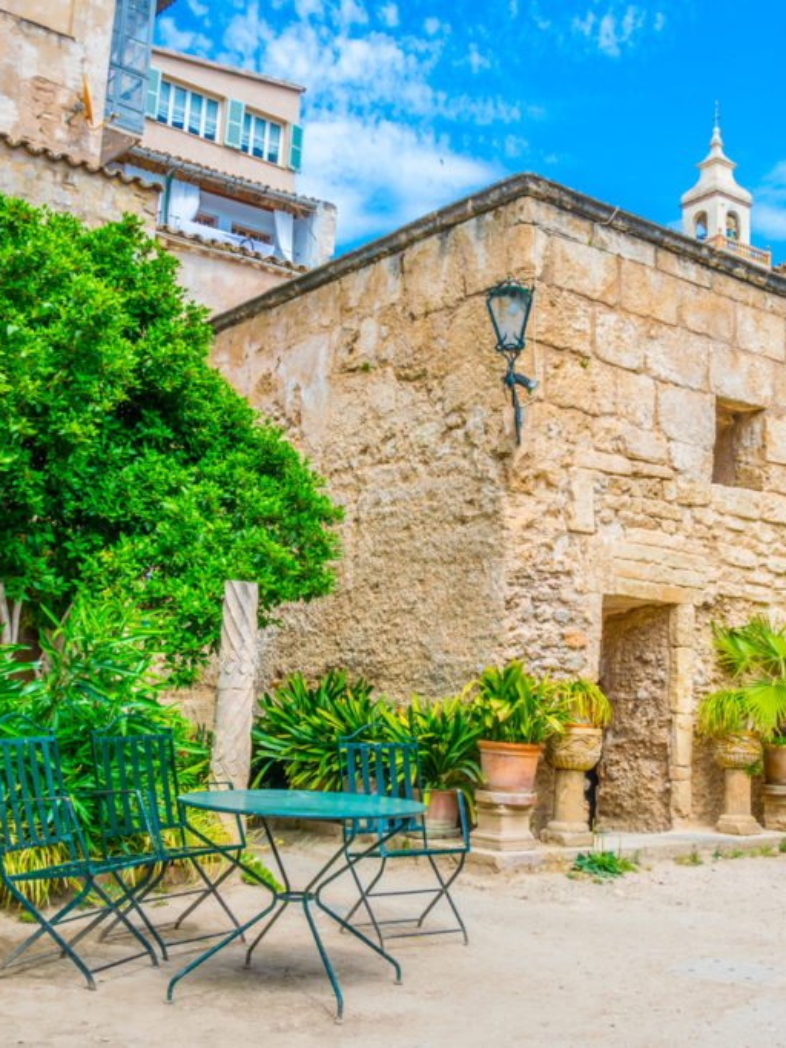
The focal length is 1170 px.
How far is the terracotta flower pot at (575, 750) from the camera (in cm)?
680.1
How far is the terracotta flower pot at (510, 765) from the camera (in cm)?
645.7
